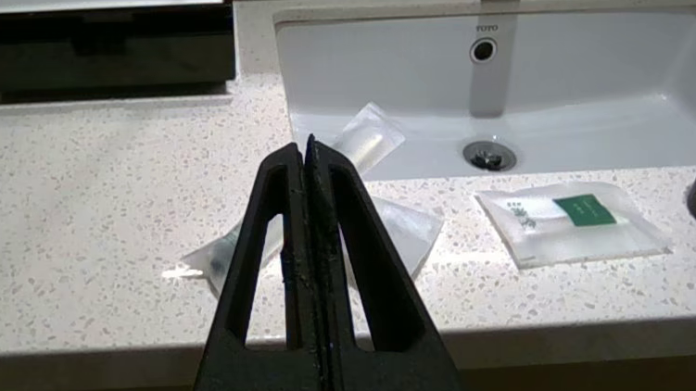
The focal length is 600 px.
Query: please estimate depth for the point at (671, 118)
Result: ~755 mm.
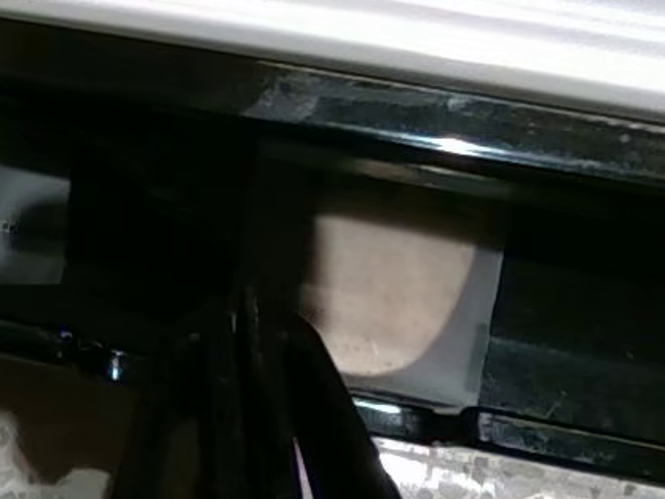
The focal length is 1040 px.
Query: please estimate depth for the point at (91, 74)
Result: ~108 mm.
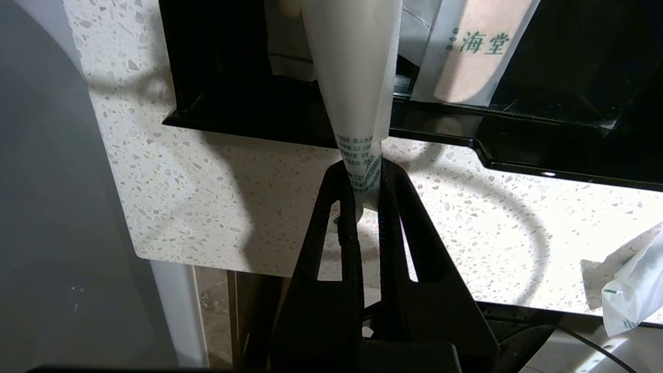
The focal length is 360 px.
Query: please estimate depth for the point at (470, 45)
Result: ~142 mm.
